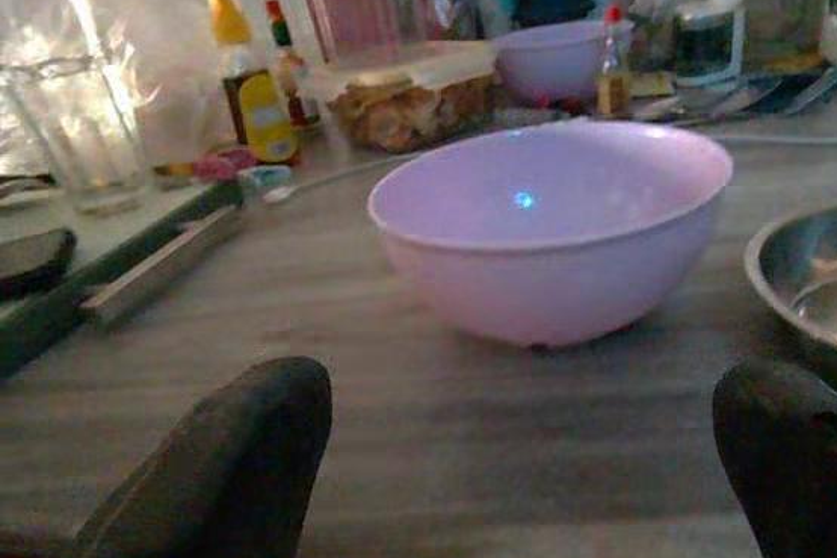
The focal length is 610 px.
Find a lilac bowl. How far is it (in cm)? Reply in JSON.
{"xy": [550, 227], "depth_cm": 30.1}
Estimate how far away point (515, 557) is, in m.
0.179
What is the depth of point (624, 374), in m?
0.236
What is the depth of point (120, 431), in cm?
25.8
